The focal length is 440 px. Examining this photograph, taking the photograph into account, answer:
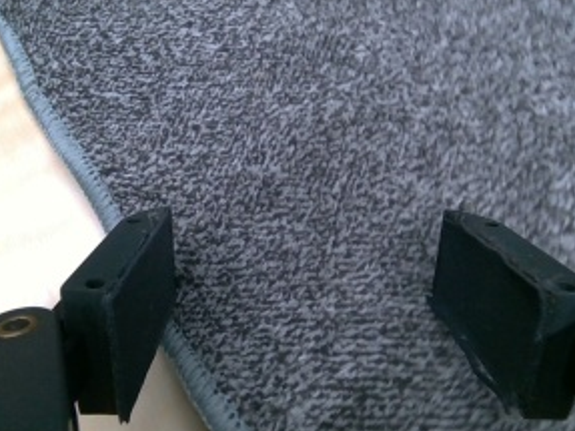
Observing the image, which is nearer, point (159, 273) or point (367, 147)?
point (159, 273)

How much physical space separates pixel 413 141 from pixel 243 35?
6.6 cm

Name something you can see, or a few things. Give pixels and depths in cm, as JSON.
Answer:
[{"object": "cloth", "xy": [325, 179], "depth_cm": 11.1}]

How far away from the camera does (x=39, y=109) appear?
131mm

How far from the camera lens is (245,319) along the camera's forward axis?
0.094m

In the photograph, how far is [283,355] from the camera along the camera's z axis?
91mm

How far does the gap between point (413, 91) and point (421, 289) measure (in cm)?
6.1

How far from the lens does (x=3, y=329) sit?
6.0cm

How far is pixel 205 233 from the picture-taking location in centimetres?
10.2

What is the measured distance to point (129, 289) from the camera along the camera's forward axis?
0.069 meters

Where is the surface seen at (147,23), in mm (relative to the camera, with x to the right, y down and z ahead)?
(-48, -65, 145)

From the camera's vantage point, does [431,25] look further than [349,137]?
Yes

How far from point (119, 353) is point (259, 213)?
0.161 feet

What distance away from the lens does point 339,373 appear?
0.295 feet

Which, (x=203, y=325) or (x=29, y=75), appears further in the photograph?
(x=29, y=75)

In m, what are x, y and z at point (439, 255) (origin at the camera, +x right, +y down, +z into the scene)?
(0.033, 0.009, 0.095)

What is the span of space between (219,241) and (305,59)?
6.8cm

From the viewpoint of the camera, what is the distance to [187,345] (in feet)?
0.299
